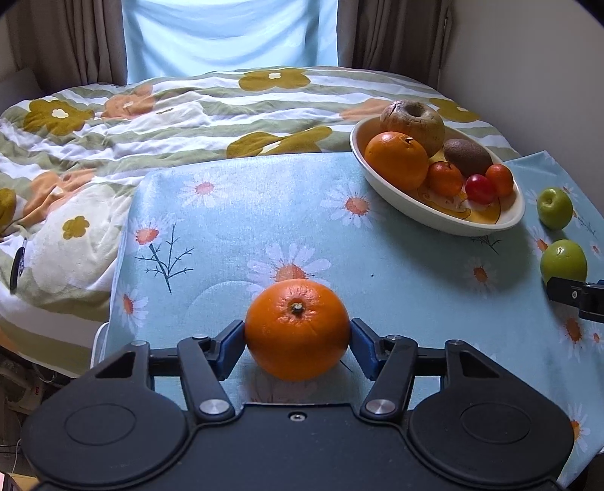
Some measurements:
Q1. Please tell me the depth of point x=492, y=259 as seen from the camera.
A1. Around 21.3 centimeters.

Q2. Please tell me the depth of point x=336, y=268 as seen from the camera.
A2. Around 20.5 centimeters.

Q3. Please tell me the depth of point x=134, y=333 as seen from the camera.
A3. Around 16.5 centimeters.

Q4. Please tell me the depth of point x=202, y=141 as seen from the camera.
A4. Around 65.0 centimeters.

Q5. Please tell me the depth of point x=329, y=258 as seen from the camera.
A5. Around 21.0 centimeters.

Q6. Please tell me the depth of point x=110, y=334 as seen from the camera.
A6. Around 13.5 centimeters.

